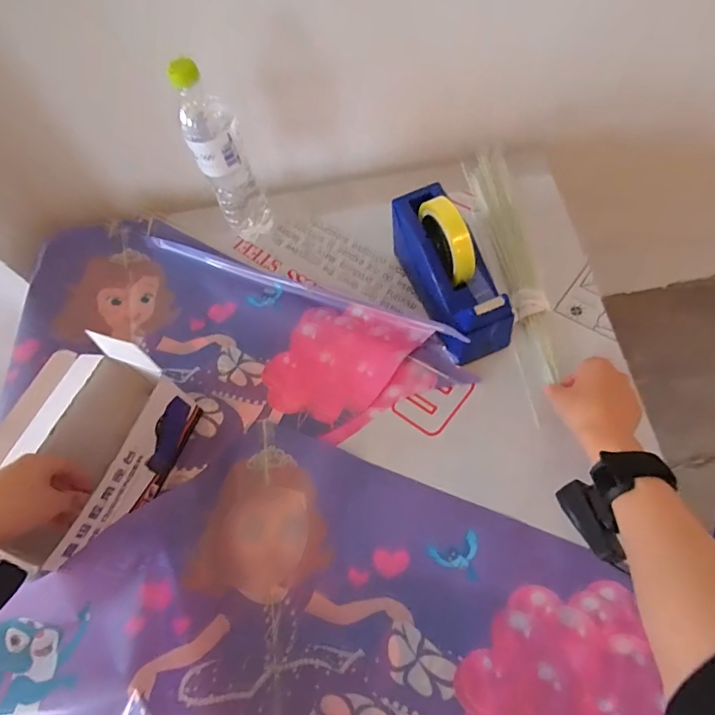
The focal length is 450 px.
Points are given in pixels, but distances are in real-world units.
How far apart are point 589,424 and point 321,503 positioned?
0.922 feet

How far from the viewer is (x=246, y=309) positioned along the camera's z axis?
24.51 inches

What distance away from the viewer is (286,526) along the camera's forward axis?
473 millimetres

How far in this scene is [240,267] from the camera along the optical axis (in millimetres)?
662

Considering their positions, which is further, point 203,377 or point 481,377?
point 203,377

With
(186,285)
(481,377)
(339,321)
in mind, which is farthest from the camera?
(186,285)

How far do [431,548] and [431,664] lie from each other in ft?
0.342

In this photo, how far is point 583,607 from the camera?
39.7 cm

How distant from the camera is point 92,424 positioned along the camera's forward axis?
19.53 inches

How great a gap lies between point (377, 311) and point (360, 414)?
0.457 feet

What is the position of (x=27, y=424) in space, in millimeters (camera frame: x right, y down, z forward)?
(-367, 77, 503)

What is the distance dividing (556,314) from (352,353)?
25.6cm

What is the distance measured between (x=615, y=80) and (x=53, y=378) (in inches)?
47.38

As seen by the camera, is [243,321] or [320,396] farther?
[243,321]

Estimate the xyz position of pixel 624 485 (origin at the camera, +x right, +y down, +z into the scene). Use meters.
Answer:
(0.204, 0.098, 0.330)

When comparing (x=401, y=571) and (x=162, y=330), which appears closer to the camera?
(x=401, y=571)

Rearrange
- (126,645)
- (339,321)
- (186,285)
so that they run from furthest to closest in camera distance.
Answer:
(186,285) > (339,321) > (126,645)

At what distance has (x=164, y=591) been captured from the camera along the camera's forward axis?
437 millimetres

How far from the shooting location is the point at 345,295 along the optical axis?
0.617 m

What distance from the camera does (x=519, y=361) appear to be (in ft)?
1.738

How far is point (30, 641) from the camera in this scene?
0.424 metres

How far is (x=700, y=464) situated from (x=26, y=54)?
1248 mm

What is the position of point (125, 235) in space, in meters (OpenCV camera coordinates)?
(-0.346, -0.179, 0.702)
